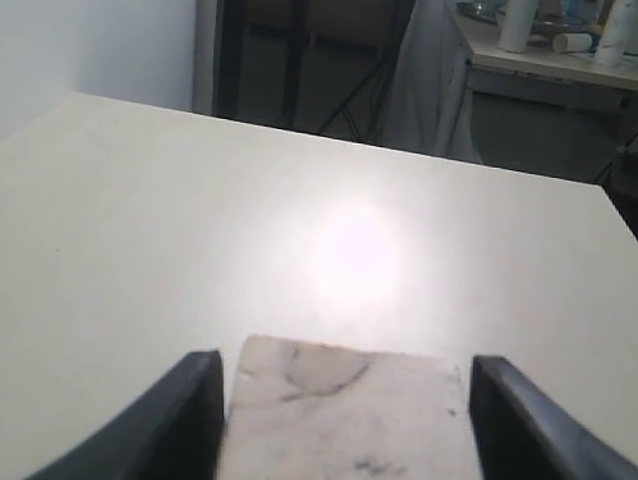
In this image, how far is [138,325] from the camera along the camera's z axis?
458mm

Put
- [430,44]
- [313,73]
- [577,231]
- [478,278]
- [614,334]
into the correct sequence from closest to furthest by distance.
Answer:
[614,334] → [478,278] → [577,231] → [430,44] → [313,73]

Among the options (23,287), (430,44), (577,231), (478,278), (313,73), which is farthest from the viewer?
(313,73)

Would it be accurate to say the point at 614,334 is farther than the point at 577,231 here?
No

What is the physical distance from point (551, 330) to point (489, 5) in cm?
169.0

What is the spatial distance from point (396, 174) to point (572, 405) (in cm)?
37.9

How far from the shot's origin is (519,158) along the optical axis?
9.031 feet

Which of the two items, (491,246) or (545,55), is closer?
(491,246)

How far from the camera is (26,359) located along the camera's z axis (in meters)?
0.417

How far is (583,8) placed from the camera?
185.7 centimetres

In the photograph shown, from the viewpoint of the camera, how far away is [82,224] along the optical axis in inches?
22.06

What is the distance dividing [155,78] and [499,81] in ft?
2.804

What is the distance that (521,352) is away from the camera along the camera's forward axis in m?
0.494

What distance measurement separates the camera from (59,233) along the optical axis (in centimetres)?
54.4

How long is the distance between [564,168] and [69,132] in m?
2.428

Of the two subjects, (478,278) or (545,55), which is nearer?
(478,278)

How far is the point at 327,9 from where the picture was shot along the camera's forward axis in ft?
11.044

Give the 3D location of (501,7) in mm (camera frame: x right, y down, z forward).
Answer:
(549, -698, 1868)

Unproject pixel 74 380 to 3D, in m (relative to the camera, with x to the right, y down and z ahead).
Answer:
(-0.153, 0.088, 0.406)

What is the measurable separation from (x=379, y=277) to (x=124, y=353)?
22.7cm

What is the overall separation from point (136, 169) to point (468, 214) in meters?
0.360

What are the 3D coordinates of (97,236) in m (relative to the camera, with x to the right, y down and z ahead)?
(-0.188, -0.003, 0.548)

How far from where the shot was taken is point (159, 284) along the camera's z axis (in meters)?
0.503
